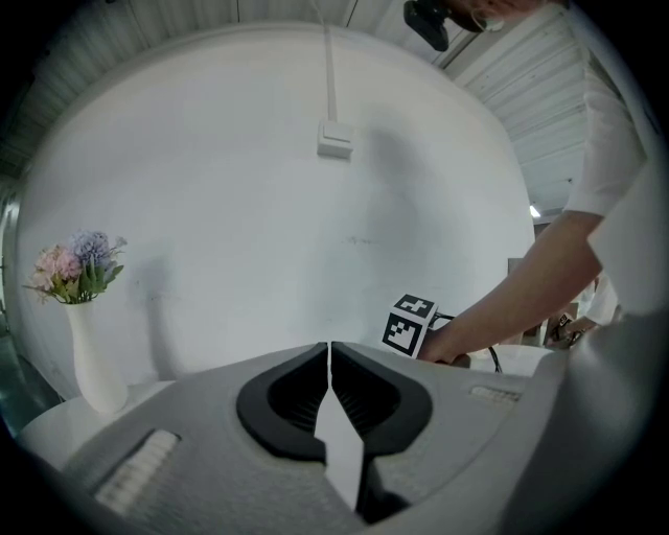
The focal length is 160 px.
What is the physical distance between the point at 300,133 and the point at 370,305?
495mm

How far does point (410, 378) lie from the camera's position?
0.059 metres

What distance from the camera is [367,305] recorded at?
0.389 m

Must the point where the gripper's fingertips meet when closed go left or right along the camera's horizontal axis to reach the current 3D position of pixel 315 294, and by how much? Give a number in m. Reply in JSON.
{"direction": "left", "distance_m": 0.044}

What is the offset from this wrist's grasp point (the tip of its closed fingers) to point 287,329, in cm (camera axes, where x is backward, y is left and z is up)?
(-23.3, 10.7, -9.6)

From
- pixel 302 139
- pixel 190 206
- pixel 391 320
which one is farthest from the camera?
pixel 302 139

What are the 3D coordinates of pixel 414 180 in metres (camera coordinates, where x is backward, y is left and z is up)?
(-0.428, -0.262, 0.267)

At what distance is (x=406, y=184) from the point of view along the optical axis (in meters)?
0.419

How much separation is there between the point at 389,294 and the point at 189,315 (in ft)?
1.645

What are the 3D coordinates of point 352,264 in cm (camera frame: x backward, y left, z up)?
(-37.9, -5.3, 0.1)

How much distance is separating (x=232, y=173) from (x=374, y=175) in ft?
1.205

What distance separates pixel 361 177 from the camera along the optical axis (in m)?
0.386

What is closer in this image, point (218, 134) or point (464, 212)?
point (218, 134)

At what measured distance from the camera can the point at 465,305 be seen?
489 mm

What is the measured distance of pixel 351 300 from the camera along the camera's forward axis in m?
0.379

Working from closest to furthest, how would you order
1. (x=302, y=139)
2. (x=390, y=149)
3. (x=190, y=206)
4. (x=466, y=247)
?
(x=190, y=206), (x=302, y=139), (x=390, y=149), (x=466, y=247)

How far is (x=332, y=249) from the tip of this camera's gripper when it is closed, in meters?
0.274

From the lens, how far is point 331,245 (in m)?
0.368

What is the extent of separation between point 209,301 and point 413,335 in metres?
0.404

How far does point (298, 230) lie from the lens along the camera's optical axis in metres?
0.350

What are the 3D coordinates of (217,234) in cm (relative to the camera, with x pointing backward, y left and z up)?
(-30.8, 25.3, 6.9)

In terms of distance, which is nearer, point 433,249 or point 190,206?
point 190,206

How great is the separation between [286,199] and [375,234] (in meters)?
0.235

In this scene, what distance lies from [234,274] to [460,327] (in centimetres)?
43.0

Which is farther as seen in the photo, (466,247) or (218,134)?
(466,247)

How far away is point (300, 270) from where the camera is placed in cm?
35.1

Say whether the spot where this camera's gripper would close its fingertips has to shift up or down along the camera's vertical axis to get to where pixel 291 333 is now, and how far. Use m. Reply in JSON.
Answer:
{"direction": "down", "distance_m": 0.106}
